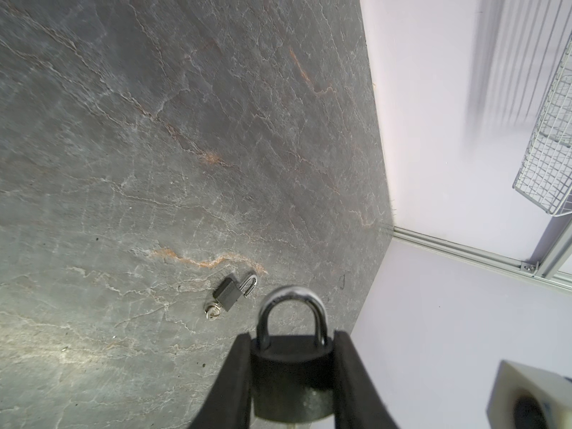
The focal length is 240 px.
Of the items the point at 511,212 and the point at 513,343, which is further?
the point at 513,343

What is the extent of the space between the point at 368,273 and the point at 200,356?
1.831 feet

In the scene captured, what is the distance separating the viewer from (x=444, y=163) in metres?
0.588

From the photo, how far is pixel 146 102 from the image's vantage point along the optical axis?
0.198m

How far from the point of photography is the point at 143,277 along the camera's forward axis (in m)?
0.229

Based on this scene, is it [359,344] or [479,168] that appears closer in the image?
[479,168]

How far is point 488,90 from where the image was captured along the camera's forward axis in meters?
0.428

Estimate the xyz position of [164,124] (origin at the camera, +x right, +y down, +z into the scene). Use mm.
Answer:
(-107, -74, 212)

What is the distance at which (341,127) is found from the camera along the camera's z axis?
43.2 centimetres

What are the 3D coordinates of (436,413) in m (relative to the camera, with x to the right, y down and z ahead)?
(0.382, 0.470, 0.613)

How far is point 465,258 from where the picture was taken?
2.518 feet

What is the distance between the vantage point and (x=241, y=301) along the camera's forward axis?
338 millimetres

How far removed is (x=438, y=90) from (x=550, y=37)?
0.152m

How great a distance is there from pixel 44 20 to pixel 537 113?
0.648 meters

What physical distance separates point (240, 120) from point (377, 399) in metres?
0.261

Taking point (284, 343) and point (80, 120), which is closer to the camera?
point (284, 343)

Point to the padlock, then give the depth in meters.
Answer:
[290,379], 0.079 meters

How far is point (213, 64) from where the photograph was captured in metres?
0.233
